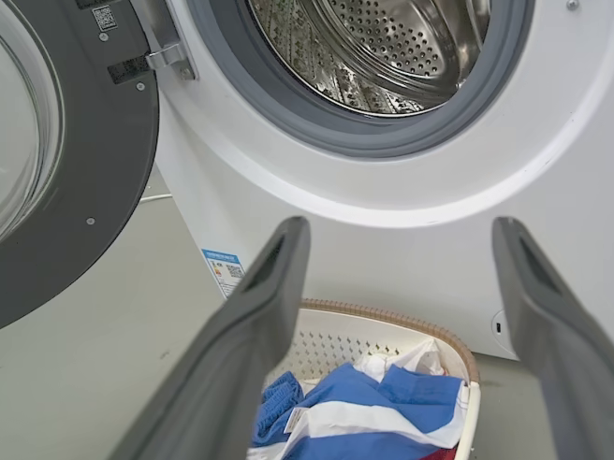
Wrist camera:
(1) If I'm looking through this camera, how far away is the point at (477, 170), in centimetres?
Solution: 43.9 centimetres.
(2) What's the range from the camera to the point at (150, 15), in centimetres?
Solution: 50.5 centimetres.
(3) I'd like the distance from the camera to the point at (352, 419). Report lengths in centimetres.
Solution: 47.3 centimetres.
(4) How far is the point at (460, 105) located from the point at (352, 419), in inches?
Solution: 12.9 inches.
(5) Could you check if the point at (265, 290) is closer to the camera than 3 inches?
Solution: No.
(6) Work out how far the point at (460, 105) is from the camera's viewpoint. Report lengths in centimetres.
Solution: 40.6 centimetres.
